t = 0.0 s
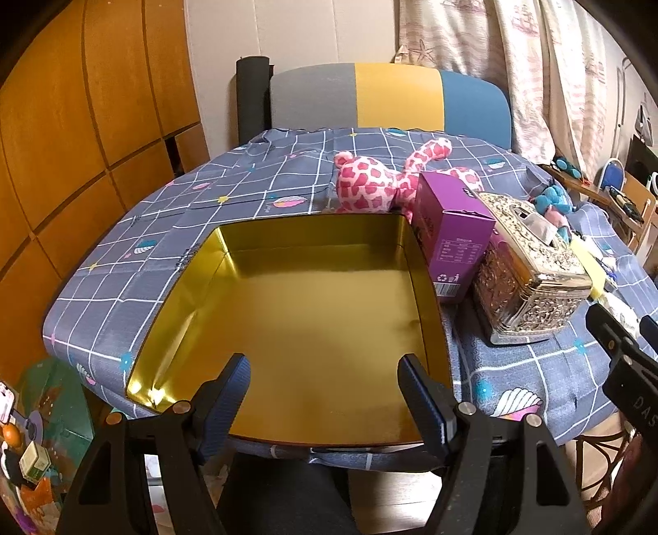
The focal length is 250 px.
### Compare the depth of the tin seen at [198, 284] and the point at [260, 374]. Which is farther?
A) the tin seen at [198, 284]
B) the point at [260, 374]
A)

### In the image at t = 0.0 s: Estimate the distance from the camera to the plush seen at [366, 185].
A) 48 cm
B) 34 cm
B)

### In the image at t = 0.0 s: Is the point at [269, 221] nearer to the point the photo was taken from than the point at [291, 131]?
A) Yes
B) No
A)

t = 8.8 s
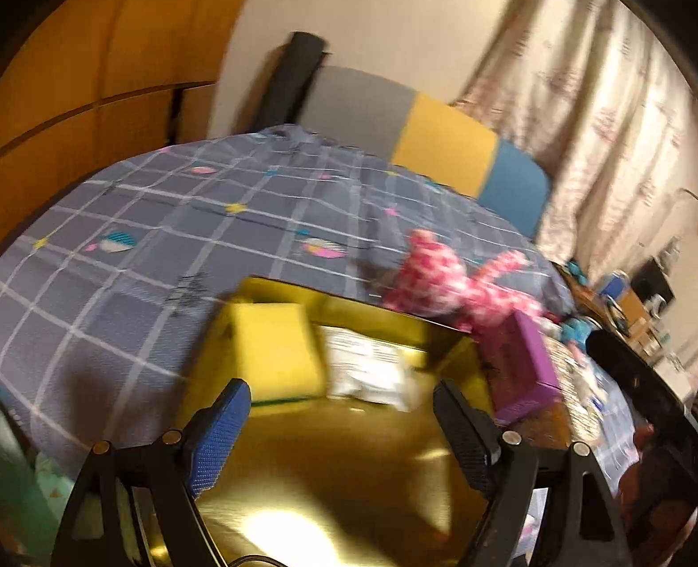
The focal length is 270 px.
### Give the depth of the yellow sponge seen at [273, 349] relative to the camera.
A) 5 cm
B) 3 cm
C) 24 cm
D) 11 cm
C)

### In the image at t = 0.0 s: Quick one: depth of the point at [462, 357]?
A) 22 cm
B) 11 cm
A)

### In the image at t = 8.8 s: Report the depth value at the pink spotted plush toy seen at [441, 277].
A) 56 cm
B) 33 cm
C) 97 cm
B)

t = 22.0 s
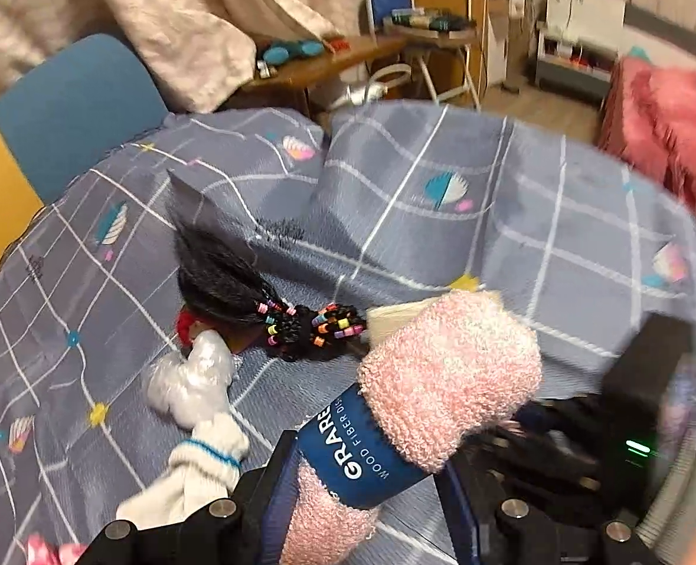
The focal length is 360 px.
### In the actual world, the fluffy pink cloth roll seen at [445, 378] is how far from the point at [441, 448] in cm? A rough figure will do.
2 cm

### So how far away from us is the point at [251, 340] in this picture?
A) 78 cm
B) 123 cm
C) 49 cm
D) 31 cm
D)

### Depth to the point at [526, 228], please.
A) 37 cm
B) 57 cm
A)

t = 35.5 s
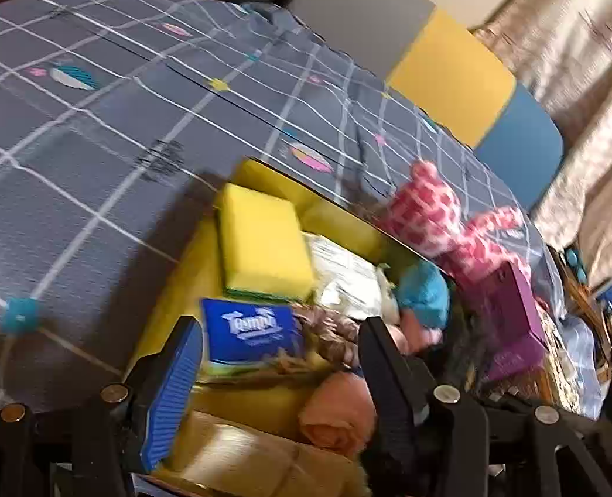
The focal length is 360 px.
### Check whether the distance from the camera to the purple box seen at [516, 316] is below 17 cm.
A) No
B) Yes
A)

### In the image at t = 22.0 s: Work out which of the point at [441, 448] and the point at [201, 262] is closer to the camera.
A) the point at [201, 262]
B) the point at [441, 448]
B)

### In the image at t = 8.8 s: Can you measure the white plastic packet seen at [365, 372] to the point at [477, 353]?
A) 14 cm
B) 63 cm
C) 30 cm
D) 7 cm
A)

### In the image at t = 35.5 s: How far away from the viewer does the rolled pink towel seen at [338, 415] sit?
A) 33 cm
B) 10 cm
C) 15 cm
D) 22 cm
D)

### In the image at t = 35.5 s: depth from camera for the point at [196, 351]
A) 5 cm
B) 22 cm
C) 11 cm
C)

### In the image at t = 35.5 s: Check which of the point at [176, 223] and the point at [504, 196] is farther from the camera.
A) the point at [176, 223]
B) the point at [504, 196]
B)

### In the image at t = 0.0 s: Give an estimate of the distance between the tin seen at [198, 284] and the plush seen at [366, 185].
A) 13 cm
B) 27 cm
B)

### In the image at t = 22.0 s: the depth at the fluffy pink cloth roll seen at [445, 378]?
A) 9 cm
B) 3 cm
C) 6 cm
A)

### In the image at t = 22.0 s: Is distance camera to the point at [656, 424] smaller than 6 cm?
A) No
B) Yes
A)

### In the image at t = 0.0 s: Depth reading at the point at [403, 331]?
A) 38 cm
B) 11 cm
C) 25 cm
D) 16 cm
C)

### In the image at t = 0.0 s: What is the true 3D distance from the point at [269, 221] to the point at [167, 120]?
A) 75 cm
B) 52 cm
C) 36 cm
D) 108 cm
D)

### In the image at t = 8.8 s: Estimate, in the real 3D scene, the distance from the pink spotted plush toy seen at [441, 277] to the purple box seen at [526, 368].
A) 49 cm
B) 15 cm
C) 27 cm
B)

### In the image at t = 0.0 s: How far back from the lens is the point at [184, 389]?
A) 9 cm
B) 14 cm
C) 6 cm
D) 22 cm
D)

